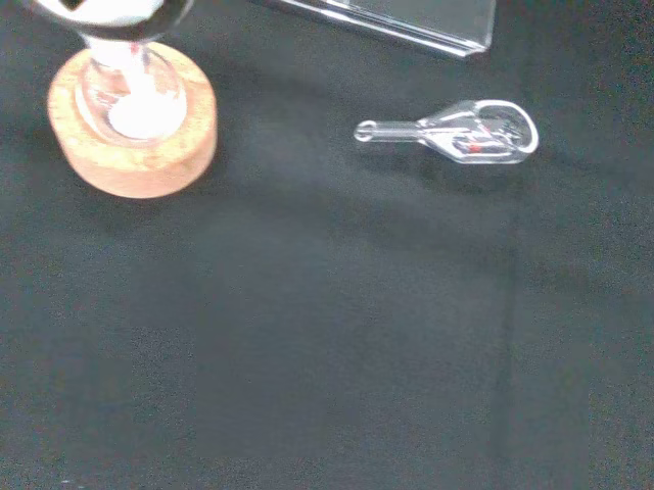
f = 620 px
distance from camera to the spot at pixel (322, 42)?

38.5 centimeters

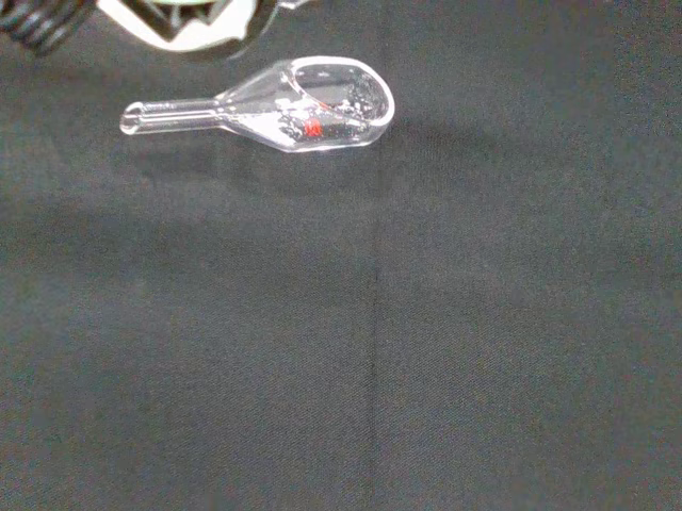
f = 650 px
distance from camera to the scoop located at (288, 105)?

25.5 centimeters

